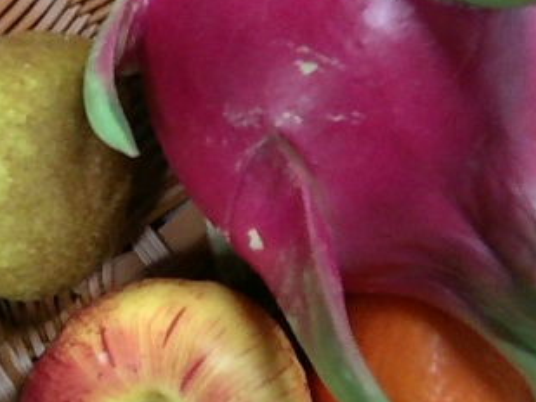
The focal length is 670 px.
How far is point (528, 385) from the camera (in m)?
0.142
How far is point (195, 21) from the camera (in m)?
0.137
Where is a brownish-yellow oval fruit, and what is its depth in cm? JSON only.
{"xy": [26, 194], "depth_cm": 15.4}
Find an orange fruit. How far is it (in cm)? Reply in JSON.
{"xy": [458, 394], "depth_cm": 14.4}
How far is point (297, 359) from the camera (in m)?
0.160
